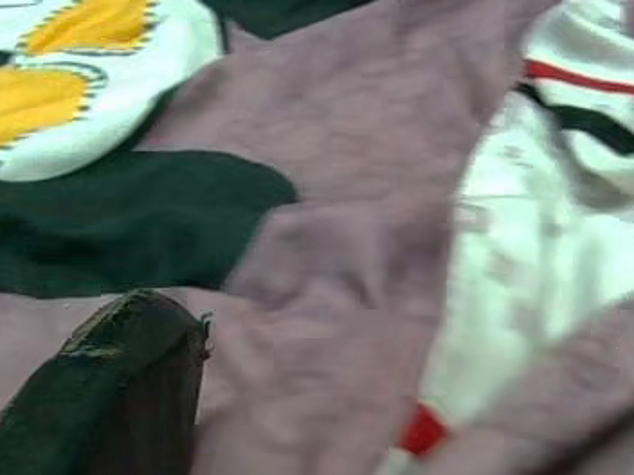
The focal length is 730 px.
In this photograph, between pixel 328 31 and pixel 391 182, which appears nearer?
pixel 391 182

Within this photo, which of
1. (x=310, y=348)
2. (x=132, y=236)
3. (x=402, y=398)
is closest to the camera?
(x=402, y=398)

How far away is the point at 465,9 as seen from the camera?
11.49 inches

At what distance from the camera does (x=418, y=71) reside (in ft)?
0.854

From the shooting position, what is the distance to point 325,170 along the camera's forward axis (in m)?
0.220

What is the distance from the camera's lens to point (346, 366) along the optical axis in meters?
0.149

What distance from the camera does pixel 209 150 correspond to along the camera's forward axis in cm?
23.9

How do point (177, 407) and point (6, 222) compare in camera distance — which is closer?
point (177, 407)

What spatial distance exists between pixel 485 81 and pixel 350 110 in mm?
48

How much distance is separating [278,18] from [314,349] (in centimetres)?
18.9

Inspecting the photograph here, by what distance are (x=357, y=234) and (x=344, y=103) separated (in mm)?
77

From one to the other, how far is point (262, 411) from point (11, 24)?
0.861 ft

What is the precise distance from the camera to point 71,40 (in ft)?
1.012

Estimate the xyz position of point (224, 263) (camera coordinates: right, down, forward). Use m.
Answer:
(-0.023, 0.007, 0.183)

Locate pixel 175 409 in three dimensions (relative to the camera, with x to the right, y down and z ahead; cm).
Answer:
(-1.7, 2.0, 8.7)

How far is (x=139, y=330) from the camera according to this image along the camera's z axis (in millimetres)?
86

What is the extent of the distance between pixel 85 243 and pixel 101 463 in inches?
5.23

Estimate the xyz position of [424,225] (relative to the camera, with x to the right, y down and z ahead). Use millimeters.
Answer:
(28, -3, 189)

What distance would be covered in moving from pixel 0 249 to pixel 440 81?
146 mm

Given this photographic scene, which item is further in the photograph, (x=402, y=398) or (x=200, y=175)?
(x=200, y=175)

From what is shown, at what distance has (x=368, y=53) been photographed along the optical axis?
27.4cm

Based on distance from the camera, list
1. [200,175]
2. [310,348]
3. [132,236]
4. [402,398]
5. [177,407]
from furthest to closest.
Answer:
[200,175] → [132,236] → [310,348] → [402,398] → [177,407]

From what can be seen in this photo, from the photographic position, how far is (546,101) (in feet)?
0.670
